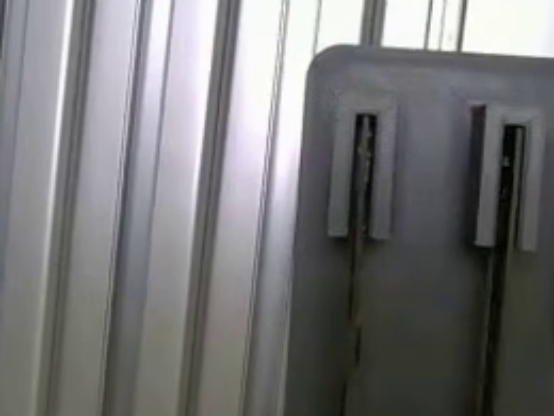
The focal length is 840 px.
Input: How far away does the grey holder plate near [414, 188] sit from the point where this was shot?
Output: It's 22.3 centimetres away.
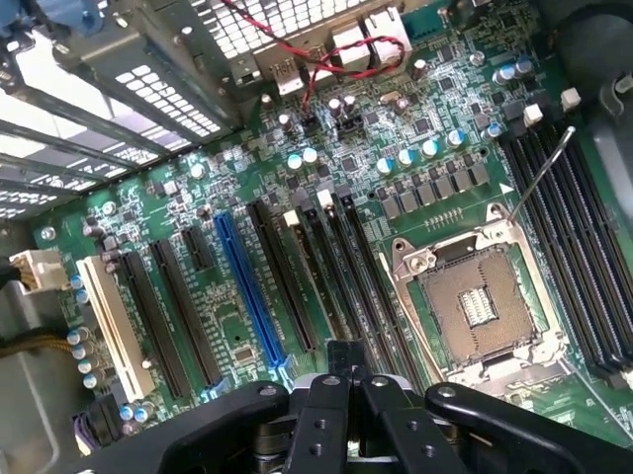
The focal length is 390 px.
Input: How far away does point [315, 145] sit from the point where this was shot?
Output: It's 22.3 centimetres away.
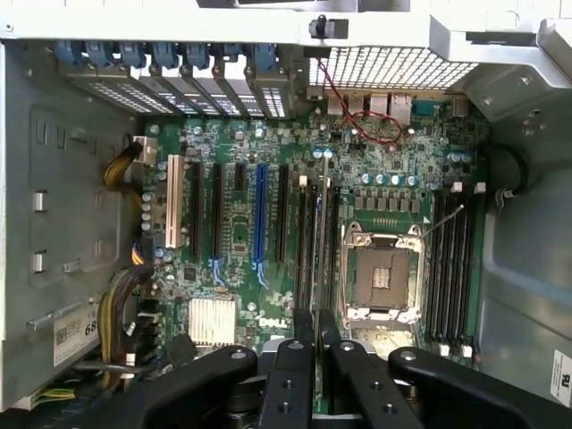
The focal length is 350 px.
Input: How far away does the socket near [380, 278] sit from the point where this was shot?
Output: It's 32.9 centimetres away.
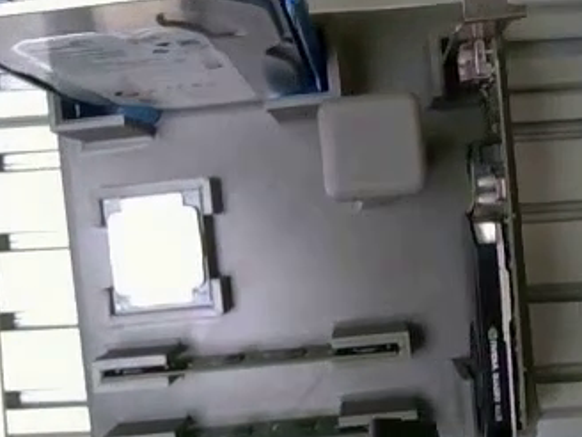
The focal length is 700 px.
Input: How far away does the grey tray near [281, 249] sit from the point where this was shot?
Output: It's 33.4 centimetres away.
